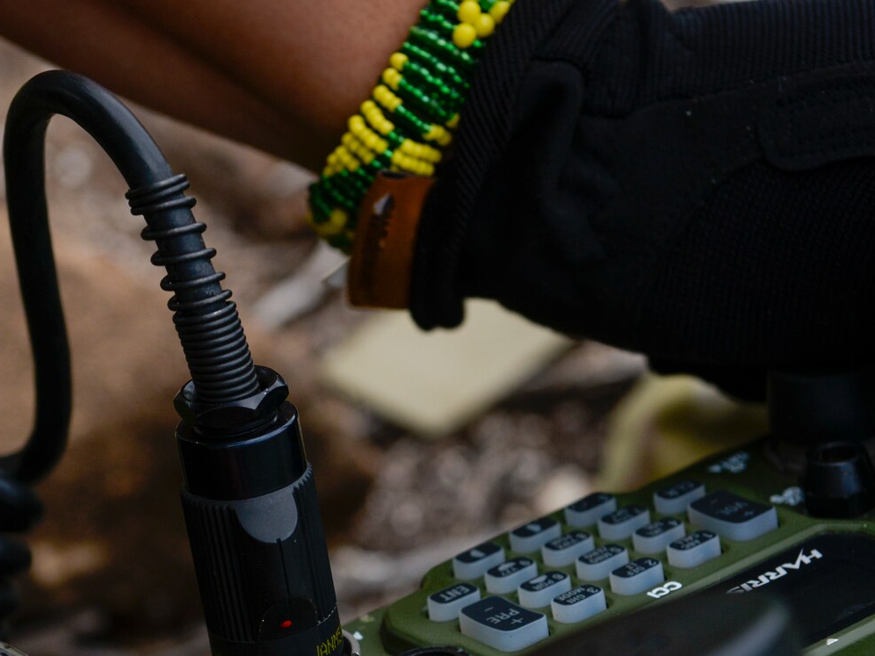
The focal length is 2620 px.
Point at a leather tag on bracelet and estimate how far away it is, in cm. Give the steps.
Position in the image: (385, 241)
Endpoints: (371, 307), (401, 172)
Span in pixels = √((401 − 371)² + (307 − 172)²) = 138 px
Actual span ≈ 2.5 cm
Distance = focal length × actual span ÷ span in pixels = 2620 × 2.5 ÷ 138 = 47.5 cm
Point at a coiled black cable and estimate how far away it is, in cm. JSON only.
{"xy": [2, 486], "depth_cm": 49.0}
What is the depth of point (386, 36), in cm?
46.2
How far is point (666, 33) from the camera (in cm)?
46.2
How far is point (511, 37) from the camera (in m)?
0.450
